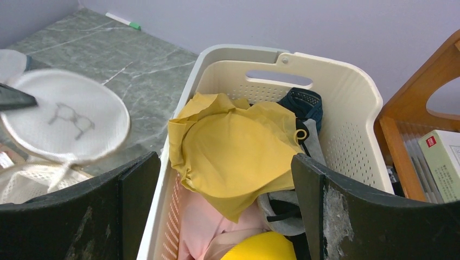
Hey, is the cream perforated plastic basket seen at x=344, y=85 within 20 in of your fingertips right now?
yes

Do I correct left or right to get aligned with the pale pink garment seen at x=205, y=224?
left

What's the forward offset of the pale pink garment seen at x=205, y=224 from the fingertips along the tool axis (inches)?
0.3 in

